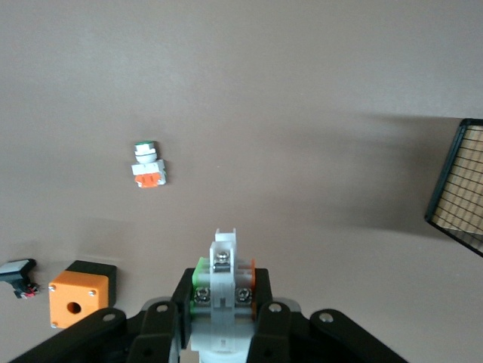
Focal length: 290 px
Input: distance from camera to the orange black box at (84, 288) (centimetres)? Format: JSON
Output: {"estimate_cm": 41.8}
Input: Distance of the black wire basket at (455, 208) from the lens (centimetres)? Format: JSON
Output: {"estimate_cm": 40.9}
